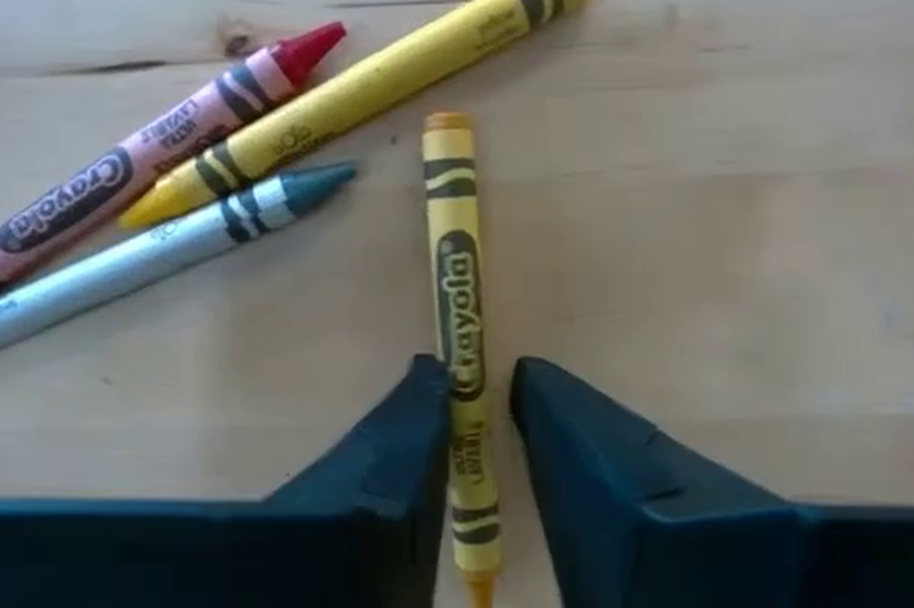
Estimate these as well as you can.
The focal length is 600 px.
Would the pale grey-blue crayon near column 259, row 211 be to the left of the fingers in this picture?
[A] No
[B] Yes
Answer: B
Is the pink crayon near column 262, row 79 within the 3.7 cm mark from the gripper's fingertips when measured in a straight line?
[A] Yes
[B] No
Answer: B
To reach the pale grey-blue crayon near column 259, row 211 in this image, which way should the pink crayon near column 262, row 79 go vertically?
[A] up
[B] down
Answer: B
